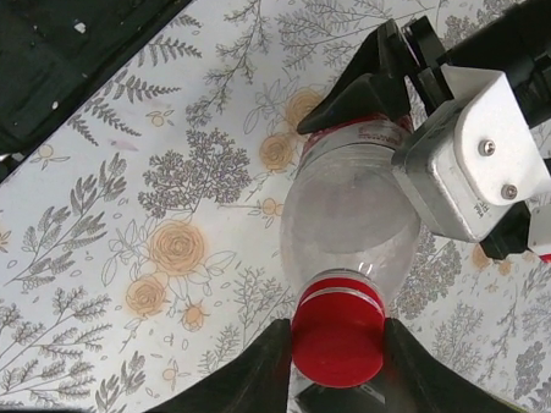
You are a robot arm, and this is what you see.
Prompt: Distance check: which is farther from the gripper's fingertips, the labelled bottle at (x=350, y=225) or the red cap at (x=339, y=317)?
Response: The labelled bottle.

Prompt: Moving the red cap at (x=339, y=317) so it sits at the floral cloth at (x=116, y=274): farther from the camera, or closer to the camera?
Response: Farther.

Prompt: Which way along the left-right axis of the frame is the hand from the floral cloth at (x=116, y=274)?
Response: Right.

